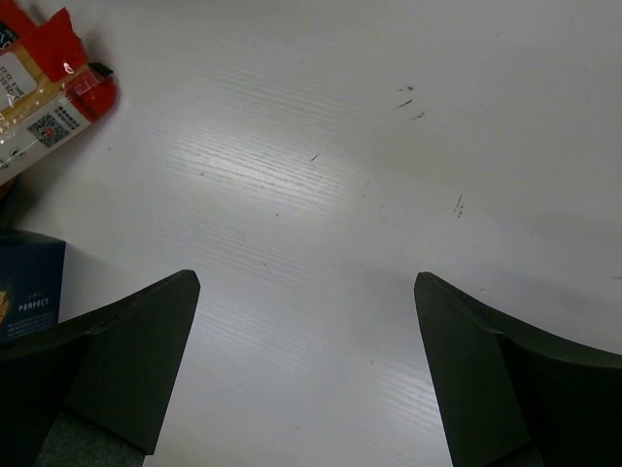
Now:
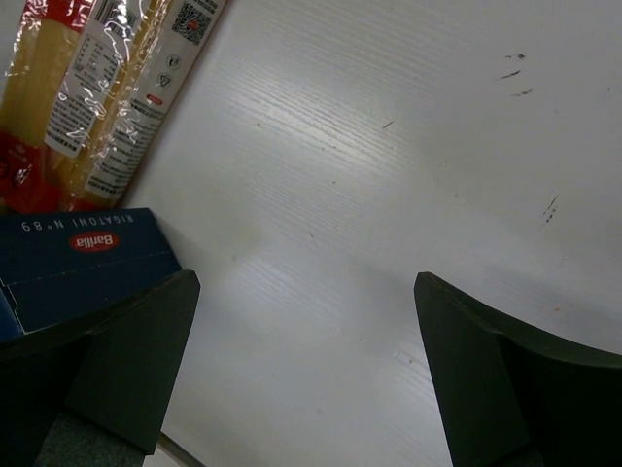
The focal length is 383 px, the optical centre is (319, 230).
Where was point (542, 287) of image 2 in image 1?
[467, 272]
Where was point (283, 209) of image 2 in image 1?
[235, 246]
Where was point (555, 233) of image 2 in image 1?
[466, 225]
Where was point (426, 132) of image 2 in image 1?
[347, 159]
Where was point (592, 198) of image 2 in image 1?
[488, 192]
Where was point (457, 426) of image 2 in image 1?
on the gripper
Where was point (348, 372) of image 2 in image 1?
[319, 384]
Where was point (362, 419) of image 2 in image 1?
[340, 427]
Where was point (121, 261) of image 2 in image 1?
hidden
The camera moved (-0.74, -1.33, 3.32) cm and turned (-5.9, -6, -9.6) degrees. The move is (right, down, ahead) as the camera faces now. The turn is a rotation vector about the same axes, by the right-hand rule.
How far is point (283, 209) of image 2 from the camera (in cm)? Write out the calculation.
In image 1: (235, 246)
Lens distortion: small
With the camera's turn undone = (235, 246) rotated by (5.9, 6, 9.6) degrees = (278, 196)
Parallax in y = 196 − 209 = -13 px
Pixels from centre = 196 − 230 = -34 px
Depth = (focal length × move down − pixels from centre × move ahead) / parallax = (383 × (-1.33) − (-34) × 3.32) / (-13) = (-509.39 − (-112.88)) / (-13) = -396.51 / (-13) = 30.5 cm
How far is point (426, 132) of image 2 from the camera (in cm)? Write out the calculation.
In image 1: (347, 159)
Lens distortion: small
With the camera's turn undone = (347, 159) rotated by (5.9, 6, 9.6) degrees = (404, 125)
Parallax in x = 404 − 426 = -22 px
Pixels from centre = 404 − 319 = 85 px
Depth = (focal length × move right − pixels from centre × move ahead) / parallax = (383 × (-0.74) − 85 × 3.32) / (-22) = (-283.42 − 282.2) / (-22) = -565.62 / (-22) = 25.7 cm
